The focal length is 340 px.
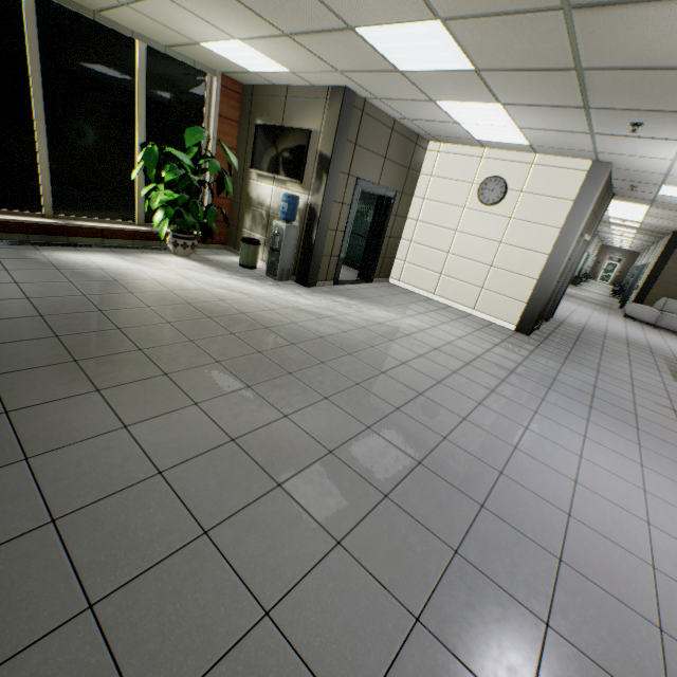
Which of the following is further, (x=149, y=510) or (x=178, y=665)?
(x=149, y=510)

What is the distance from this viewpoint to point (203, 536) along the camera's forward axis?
5.67 feet

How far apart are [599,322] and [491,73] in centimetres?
996

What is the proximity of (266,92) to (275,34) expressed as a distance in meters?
2.59

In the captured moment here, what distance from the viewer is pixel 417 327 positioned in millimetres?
5816

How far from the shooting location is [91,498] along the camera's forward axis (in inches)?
69.9

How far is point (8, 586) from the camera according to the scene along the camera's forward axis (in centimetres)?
137

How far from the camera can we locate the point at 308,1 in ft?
10.4

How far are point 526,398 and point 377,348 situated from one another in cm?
193

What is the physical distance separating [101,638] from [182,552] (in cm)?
39

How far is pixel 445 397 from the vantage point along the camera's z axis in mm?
3719

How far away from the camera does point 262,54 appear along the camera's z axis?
190 inches

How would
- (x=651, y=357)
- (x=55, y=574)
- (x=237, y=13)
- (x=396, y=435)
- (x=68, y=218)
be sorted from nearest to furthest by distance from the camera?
(x=55, y=574)
(x=396, y=435)
(x=237, y=13)
(x=68, y=218)
(x=651, y=357)

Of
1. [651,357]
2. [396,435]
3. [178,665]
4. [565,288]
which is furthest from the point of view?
[565,288]

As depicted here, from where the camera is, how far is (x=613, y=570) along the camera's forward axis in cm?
212

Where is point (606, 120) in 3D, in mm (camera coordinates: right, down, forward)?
(3271, -2664, 4129)

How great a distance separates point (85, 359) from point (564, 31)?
4.71 meters

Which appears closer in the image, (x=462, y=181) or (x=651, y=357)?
(x=462, y=181)

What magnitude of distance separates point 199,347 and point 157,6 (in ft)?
13.9

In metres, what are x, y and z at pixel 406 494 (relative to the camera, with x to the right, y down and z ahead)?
(0.46, 1.06, 2.30)

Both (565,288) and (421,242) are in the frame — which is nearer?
(421,242)

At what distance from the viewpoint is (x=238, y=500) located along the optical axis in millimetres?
1962

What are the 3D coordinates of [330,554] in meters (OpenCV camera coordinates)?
(-0.04, 1.15, 1.79)
